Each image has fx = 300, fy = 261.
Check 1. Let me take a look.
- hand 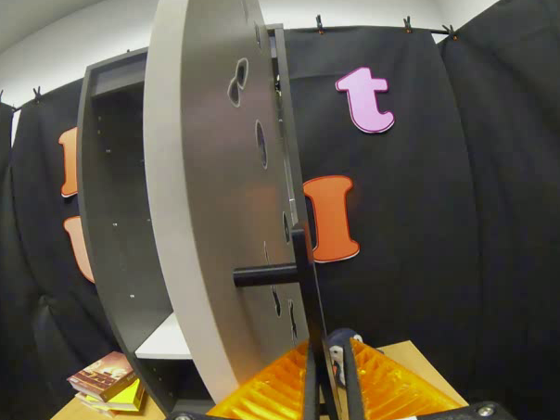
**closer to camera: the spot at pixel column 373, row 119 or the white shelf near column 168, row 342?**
The white shelf near column 168, row 342, it seems.

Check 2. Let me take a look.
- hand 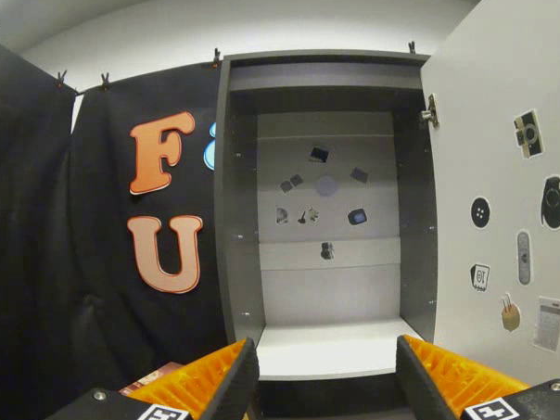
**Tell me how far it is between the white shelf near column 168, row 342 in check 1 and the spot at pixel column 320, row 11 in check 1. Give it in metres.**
Roughly 1.405 meters in a straight line.

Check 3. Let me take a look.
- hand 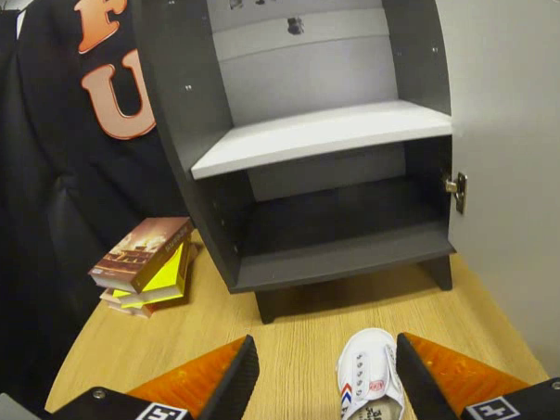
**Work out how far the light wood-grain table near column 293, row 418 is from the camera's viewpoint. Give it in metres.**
Looks like 0.306 meters.

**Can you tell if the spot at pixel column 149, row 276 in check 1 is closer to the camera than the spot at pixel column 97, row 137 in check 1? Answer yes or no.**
No.

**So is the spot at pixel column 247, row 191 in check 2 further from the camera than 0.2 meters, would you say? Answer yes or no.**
Yes.

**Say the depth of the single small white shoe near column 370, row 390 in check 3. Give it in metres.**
It's roughly 0.269 meters from the lens.

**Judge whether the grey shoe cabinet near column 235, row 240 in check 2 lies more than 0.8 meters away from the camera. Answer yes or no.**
No.

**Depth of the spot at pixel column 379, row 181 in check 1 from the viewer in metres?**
Somewhere near 0.890 meters.

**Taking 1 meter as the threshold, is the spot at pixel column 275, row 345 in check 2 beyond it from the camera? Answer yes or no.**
No.

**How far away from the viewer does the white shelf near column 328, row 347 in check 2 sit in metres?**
I'd say 0.530 meters.

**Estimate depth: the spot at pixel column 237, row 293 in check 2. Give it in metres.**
About 0.471 meters.

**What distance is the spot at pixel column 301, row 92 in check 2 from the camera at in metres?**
The camera is 0.480 meters from the spot at pixel column 301, row 92 in check 2.

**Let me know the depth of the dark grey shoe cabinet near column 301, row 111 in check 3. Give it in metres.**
Looks like 0.560 meters.

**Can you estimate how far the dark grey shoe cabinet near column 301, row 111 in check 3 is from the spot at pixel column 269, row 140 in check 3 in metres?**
roughly 0.203 meters

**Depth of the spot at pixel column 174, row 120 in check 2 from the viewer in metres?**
That's 0.988 meters.

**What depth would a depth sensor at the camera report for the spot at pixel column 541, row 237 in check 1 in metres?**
It's 0.618 meters away.

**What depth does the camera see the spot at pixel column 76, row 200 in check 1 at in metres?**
0.938 meters from the camera.

